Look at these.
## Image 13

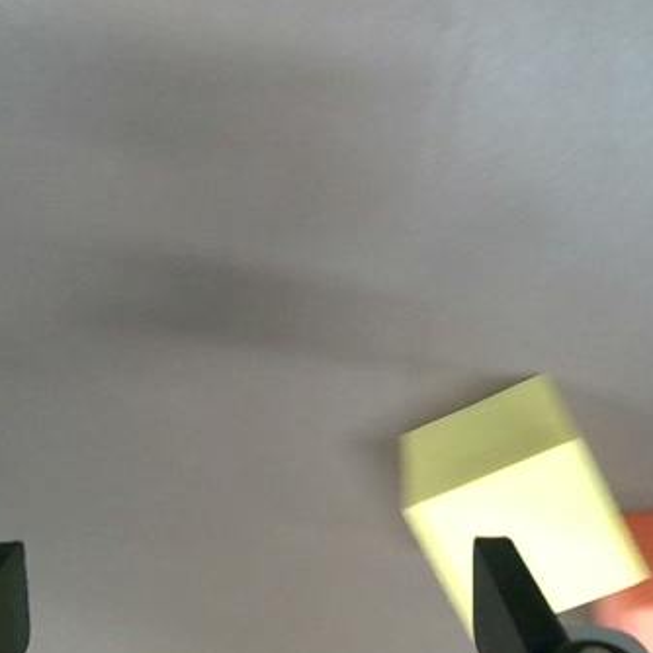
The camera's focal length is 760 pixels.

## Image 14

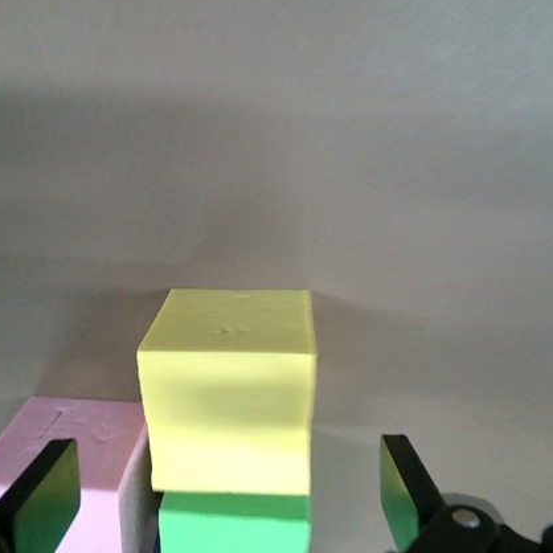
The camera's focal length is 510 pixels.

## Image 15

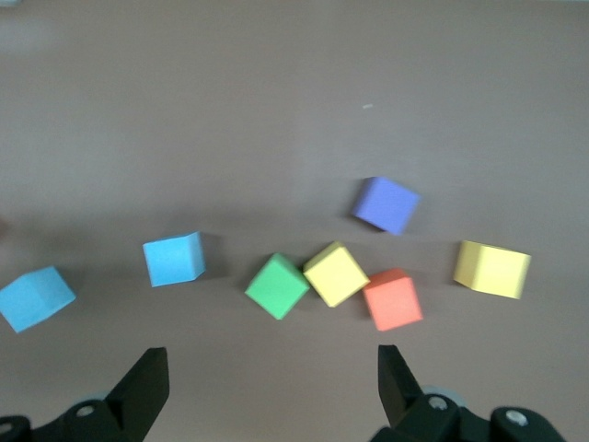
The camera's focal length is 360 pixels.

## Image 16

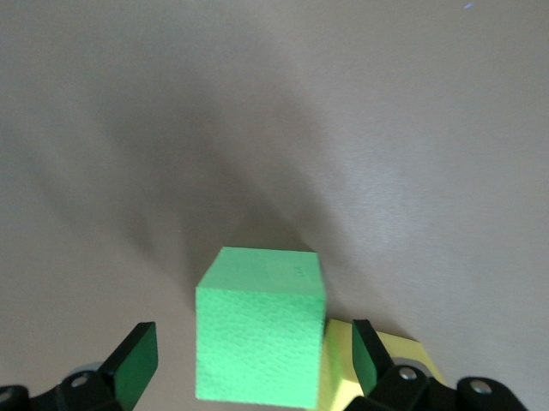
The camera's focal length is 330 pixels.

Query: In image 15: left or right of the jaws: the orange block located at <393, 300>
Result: Right.
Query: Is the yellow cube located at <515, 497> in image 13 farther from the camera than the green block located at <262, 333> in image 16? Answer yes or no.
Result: Yes.
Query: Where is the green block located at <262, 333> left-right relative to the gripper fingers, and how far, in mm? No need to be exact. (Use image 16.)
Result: 4 millimetres to the right.
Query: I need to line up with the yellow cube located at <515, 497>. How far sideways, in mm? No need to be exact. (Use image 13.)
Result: 87 millimetres to the right.
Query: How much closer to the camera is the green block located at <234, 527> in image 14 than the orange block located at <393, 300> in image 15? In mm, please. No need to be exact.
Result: 300 millimetres.
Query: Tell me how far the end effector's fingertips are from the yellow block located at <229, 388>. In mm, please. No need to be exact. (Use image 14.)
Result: 18 millimetres.
